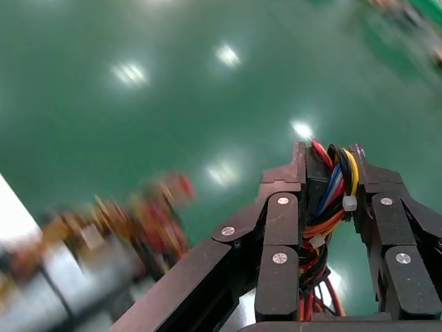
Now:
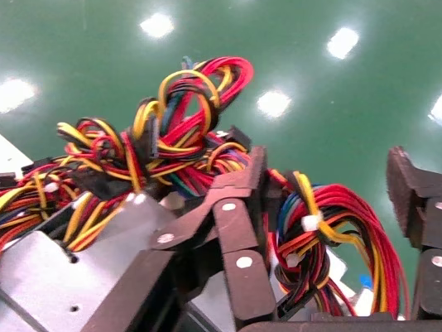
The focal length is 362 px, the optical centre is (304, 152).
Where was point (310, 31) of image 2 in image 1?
[276, 119]
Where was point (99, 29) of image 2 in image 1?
[93, 76]
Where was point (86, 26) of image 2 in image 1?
[82, 71]
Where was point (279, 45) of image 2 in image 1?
[246, 125]
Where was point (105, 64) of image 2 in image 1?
[89, 107]
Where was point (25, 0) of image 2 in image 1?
[35, 36]
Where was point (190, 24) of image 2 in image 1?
[174, 90]
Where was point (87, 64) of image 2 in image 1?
[73, 103]
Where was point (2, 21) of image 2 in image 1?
[9, 49]
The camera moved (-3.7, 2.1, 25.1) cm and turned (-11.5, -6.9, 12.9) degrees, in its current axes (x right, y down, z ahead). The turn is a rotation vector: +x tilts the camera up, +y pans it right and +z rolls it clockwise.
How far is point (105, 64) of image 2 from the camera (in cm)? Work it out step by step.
Same point in image 1: (89, 107)
Lens distortion: small
Without the rotation = (89, 107) rotated by (11.5, 6.9, -12.9) degrees = (126, 80)
Disparity in x = 126 - 105 = 21 px
Pixels from centre = 126 - 304 = -178 px
Depth = (focal length * move right - pixels from centre * move ahead) / disparity = (362 * (-3.7) - (-178) * 25.1) / 21 = (-1339.4 - (-4467.8)) / 21 = 3128.4 / 21 = 149.0 cm
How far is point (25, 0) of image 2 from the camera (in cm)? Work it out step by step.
Same point in image 1: (35, 36)
Lens distortion: small
Without the rotation = (35, 36) rotated by (11.5, 6.9, -12.9) degrees = (56, 24)
Disparity in x = 56 - 25 = 31 px
Pixels from centre = 56 - 304 = -248 px
Depth = (focal length * move right - pixels from centre * move ahead) / disparity = (362 * (-3.7) - (-248) * 25.1) / 31 = (-1339.4 - (-6224.8)) / 31 = 4885.4 / 31 = 157.6 cm
